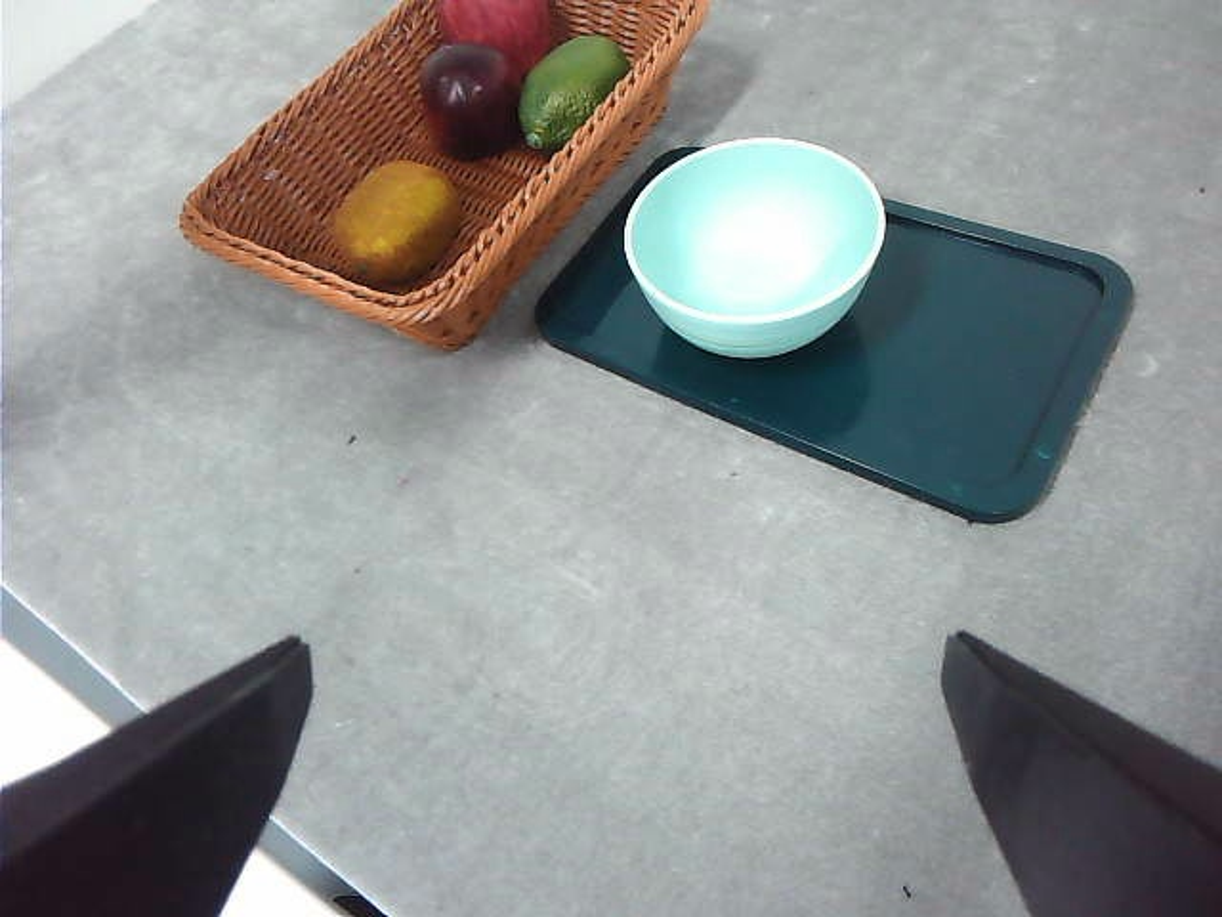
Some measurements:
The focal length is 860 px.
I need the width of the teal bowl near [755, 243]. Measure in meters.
About 0.122 meters

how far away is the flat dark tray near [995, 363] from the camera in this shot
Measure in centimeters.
About 40.4 centimeters

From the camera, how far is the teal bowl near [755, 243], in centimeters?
About 45.2 centimeters

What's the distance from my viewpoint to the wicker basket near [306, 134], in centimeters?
About 51.0 centimeters

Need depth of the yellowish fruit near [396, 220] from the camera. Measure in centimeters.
About 45.0 centimeters

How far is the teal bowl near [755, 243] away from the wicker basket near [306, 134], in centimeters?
About 27.4 centimeters

